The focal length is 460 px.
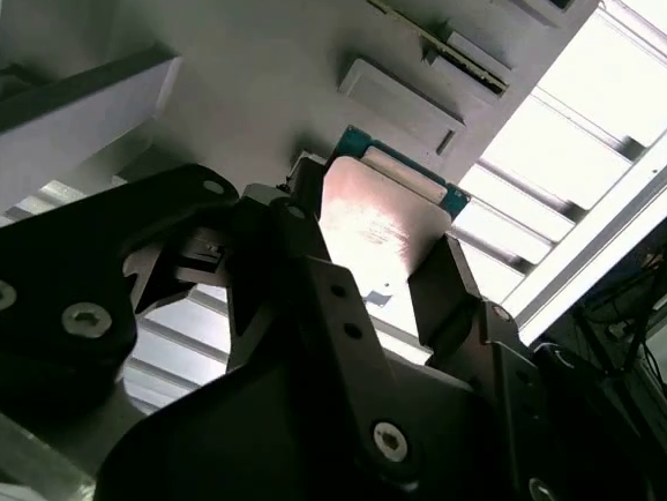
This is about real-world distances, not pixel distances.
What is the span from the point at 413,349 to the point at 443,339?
175 mm

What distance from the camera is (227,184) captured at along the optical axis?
111mm

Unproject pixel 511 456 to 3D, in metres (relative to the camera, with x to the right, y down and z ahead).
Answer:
(0.027, 0.032, 0.070)

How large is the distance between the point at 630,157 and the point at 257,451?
235 mm

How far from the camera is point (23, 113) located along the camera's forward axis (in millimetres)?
122

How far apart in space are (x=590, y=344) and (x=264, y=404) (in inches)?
47.41

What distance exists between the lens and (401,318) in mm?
283

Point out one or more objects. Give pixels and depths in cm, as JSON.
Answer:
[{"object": "cpu", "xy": [380, 219], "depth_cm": 14.4}]

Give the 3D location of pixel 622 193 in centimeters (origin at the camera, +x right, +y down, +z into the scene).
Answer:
(14.8, -2.9, 22.9)

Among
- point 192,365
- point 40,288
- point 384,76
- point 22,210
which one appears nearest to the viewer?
point 40,288

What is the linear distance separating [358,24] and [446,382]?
16.1 cm

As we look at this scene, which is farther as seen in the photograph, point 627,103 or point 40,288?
point 627,103

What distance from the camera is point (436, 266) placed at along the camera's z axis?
14.4 centimetres

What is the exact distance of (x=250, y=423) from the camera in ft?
0.211

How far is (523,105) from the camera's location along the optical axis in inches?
8.24

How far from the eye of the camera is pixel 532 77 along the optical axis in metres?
0.197

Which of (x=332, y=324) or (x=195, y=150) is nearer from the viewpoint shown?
(x=332, y=324)

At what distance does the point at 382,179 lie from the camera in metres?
0.137
